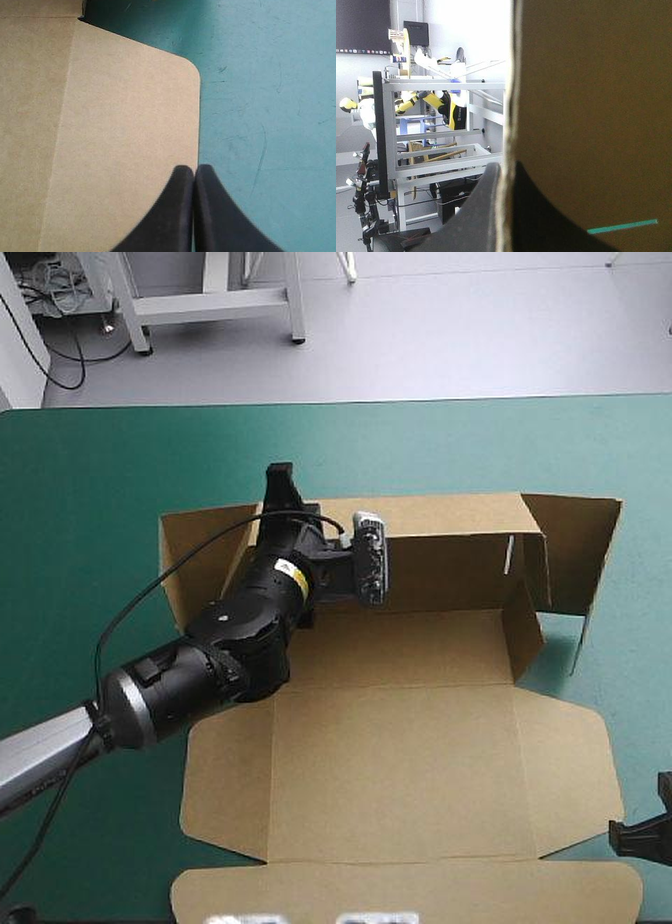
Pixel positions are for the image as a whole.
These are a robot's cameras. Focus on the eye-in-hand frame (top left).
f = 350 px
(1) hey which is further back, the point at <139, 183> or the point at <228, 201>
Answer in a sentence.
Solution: Measured from the camera, the farther of the point at <139, 183> and the point at <228, 201> is the point at <139, 183>.
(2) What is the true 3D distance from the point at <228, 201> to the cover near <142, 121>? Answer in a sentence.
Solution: The estimated distance from the cover near <142, 121> to the point at <228, 201> is 7 inches.
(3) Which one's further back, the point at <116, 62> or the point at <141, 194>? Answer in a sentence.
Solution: Of the point at <116, 62> and the point at <141, 194>, the one farther from the camera is the point at <116, 62>.
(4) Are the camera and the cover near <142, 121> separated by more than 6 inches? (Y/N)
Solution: Y
